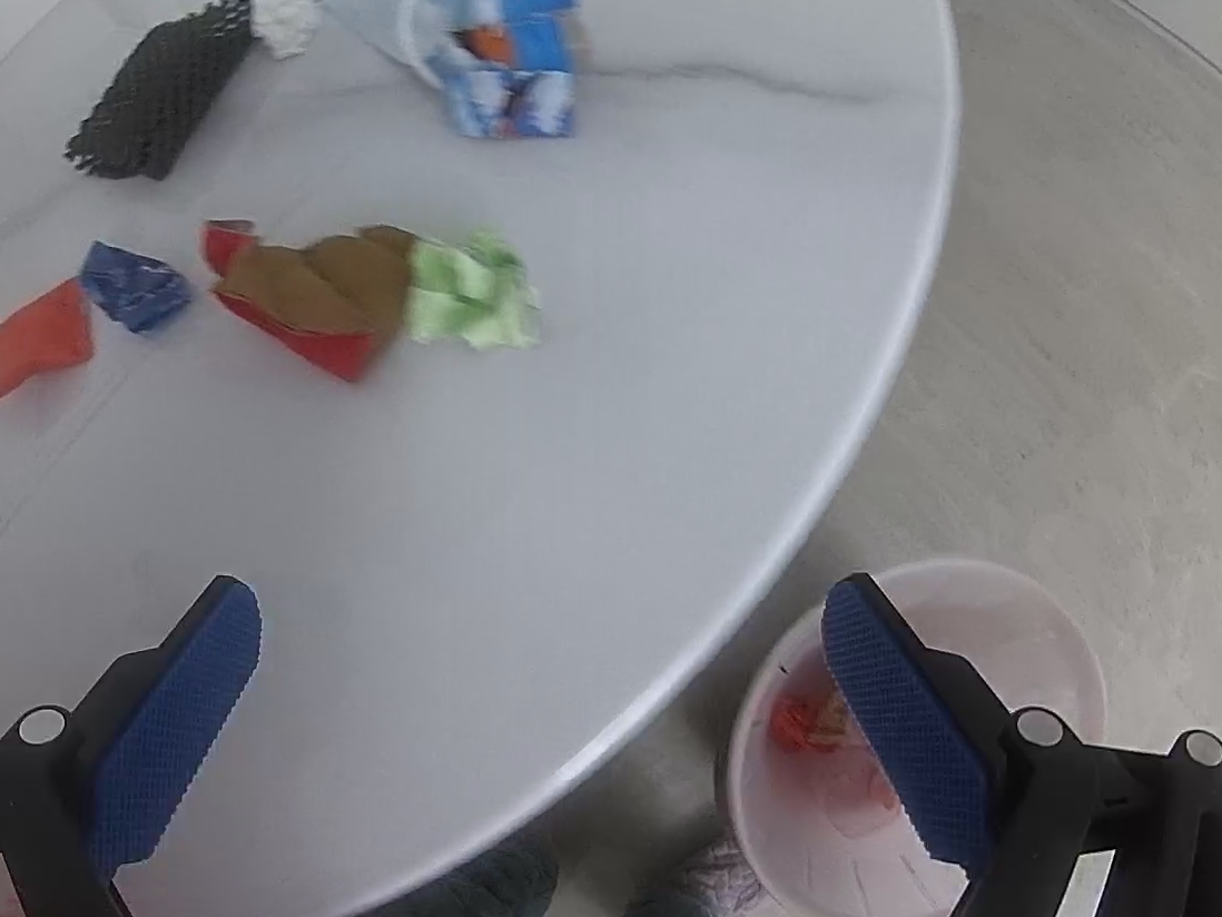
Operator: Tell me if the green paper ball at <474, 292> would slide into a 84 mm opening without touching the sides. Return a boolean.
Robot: true
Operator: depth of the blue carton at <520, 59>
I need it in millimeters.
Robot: 238 mm
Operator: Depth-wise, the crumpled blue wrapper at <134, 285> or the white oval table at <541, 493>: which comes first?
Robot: the white oval table
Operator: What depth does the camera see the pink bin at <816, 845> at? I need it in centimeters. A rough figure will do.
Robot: 40 cm
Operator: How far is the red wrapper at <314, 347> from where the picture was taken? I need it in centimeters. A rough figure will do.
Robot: 23 cm
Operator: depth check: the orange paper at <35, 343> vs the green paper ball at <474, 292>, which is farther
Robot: the orange paper
